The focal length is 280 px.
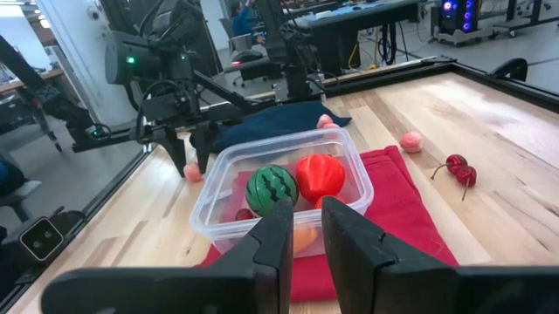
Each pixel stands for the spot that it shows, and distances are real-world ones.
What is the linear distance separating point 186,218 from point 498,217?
14.33 inches

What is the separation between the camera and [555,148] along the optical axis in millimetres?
345

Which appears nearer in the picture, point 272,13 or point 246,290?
point 246,290

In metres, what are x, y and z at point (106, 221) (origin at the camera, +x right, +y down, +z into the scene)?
(-0.266, 0.096, 0.431)

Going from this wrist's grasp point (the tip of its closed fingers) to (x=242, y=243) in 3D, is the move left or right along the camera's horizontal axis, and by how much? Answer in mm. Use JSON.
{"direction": "left", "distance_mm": 20}

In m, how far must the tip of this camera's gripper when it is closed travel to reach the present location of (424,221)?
0.219

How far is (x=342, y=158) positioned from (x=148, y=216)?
0.291m

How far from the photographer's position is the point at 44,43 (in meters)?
3.226

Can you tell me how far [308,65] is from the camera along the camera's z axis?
0.662 metres

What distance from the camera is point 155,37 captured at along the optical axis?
1.461 ft

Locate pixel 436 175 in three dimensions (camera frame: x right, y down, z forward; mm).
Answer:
(196, 21, 351)

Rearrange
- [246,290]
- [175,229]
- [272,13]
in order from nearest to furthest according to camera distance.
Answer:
[246,290] < [175,229] < [272,13]

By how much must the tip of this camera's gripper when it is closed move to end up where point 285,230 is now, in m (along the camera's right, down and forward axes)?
(-0.009, 0.001, -0.033)

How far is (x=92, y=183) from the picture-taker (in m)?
0.563

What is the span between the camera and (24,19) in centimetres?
310.2

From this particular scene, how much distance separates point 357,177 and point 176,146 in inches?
12.42

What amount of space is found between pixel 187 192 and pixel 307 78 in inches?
15.82

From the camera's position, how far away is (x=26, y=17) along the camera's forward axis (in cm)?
310.9

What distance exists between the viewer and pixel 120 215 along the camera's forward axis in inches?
17.18

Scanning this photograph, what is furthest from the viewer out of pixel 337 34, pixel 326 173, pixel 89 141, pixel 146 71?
pixel 337 34

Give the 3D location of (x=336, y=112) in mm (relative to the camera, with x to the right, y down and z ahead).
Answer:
(121, -97, 600)

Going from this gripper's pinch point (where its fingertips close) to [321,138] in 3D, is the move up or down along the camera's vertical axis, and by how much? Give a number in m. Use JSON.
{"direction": "up", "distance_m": 0.045}

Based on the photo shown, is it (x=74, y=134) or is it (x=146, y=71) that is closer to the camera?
(x=146, y=71)

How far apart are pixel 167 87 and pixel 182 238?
0.236m

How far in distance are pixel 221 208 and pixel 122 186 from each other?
1.007ft

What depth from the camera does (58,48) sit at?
3279 mm

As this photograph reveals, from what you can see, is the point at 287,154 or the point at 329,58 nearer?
the point at 287,154
